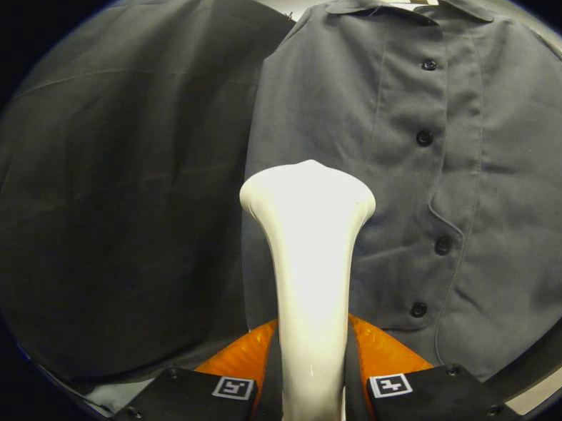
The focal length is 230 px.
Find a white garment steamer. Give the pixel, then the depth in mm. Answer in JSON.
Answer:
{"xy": [308, 260], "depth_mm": 122}

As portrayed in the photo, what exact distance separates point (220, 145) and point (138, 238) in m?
0.442

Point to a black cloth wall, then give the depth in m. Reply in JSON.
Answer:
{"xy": [123, 209], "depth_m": 0.558}

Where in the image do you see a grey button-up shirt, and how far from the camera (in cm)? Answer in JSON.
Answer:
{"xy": [494, 173], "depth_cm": 12.7}

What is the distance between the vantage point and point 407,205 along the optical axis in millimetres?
177

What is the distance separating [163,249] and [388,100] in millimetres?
714

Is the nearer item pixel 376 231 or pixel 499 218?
pixel 499 218

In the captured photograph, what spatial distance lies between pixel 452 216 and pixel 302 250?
130 mm

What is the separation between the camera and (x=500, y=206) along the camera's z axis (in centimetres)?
12.5

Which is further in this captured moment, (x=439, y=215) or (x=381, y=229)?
(x=381, y=229)

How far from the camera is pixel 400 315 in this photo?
18.2 cm

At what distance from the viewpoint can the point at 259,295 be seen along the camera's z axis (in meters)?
0.284

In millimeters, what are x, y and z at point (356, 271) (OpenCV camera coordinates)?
(72, 67, 208)

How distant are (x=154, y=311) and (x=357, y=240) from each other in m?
0.731

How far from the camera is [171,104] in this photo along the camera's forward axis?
1.987 ft

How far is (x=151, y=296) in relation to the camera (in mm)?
620

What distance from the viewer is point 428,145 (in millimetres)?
164

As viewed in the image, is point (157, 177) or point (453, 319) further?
point (157, 177)

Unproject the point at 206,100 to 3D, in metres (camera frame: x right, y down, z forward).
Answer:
(-0.270, -0.434, 0.695)

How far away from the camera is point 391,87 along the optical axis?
183mm
